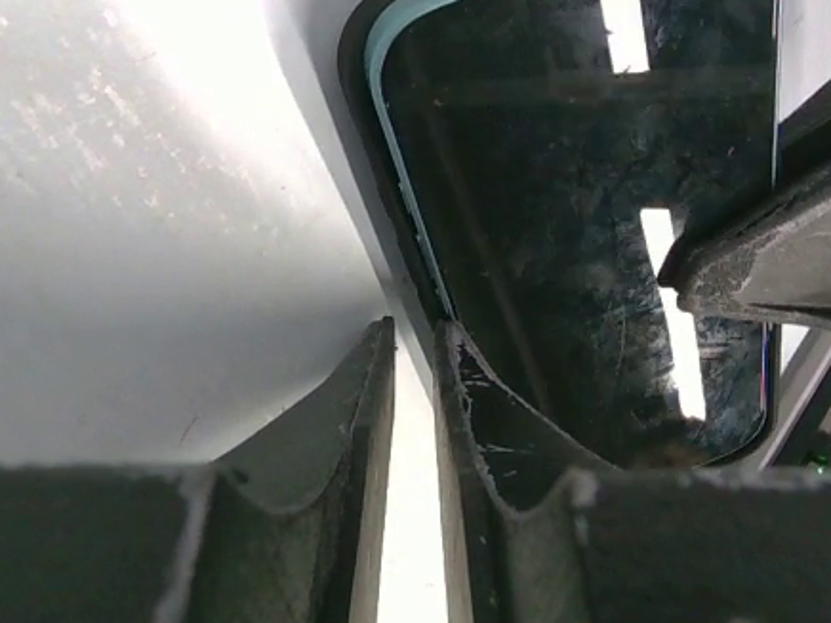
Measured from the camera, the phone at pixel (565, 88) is 5 in away.
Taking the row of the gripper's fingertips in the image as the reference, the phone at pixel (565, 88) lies above it.
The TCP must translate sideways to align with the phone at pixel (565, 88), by 1 in right.
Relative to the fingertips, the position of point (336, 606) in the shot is lower.
